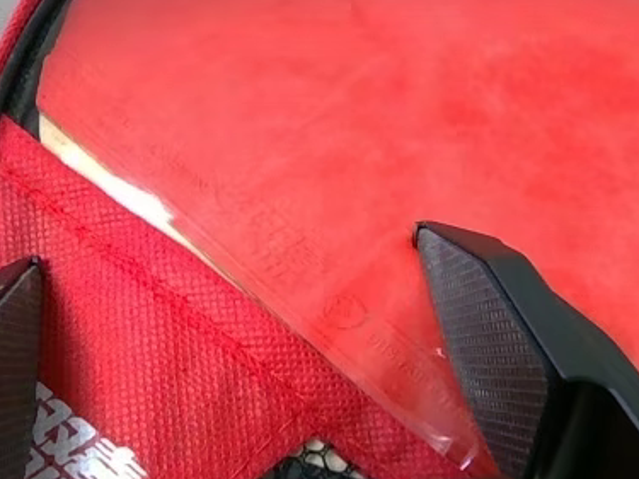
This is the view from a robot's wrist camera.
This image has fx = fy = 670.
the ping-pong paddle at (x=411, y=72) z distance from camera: 15.9cm
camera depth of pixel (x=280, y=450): 13.7cm
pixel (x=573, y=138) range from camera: 16.2cm
